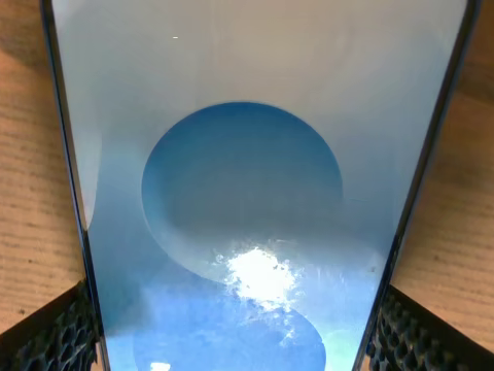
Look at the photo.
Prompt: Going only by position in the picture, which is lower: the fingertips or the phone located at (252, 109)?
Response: the fingertips

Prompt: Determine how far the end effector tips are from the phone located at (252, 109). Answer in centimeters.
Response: 5.6

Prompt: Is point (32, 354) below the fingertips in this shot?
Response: yes

